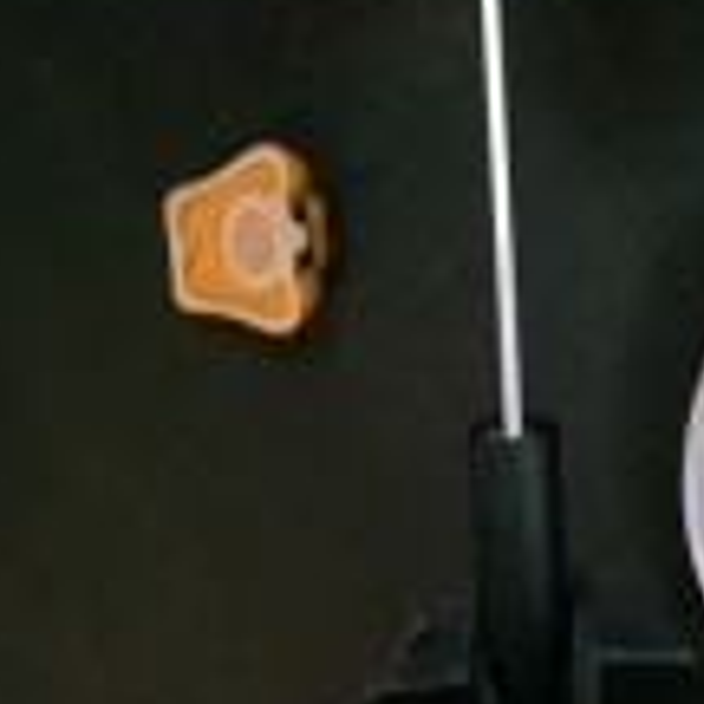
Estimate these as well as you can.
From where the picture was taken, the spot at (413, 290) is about 38.3 cm away.
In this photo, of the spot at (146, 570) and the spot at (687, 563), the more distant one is the spot at (146, 570).
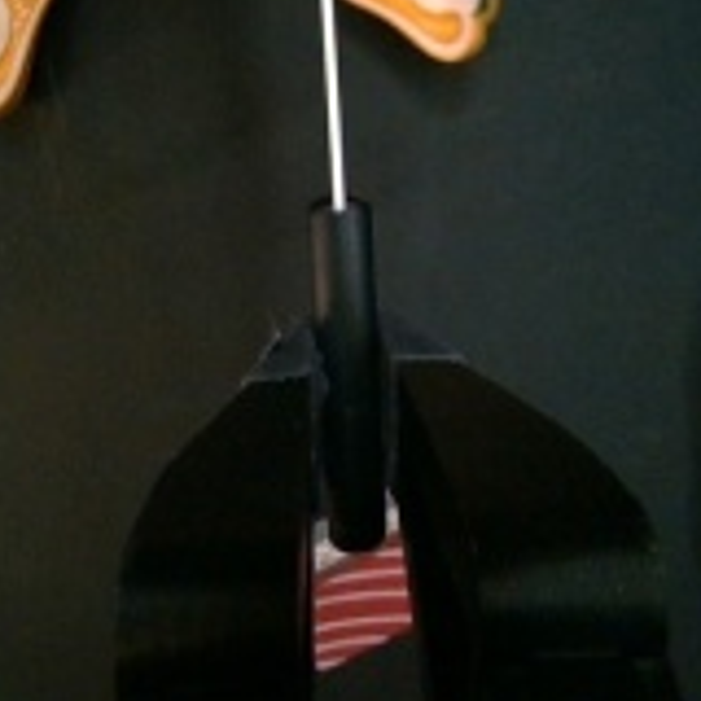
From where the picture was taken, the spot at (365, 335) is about 12.4 cm away.
